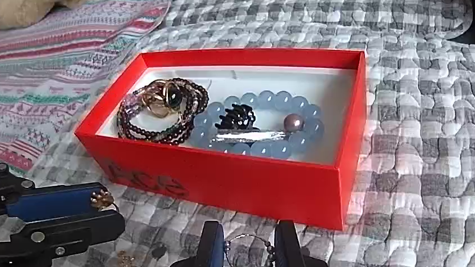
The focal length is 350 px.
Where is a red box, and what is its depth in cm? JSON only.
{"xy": [303, 191], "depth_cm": 16.8}
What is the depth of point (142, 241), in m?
0.21
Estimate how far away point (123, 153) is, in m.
0.21
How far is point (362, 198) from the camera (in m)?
0.20
